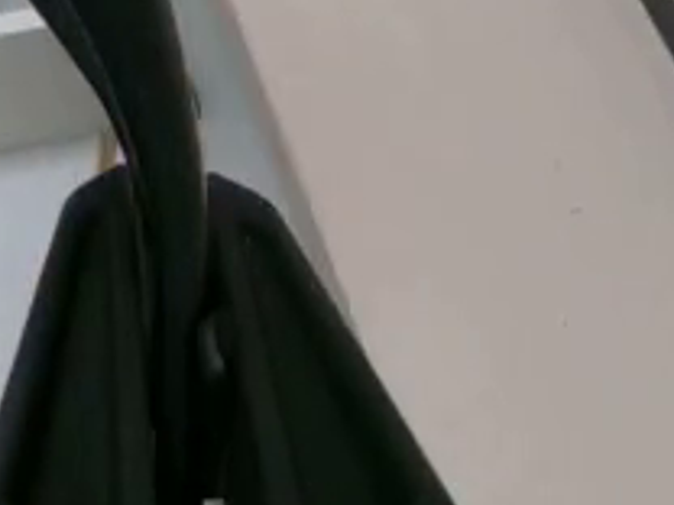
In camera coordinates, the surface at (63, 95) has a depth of 756 millimetres.
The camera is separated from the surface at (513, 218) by 328 millimetres.
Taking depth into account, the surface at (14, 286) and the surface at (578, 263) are 504 millimetres apart.
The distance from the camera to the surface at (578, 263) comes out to 326 millimetres.
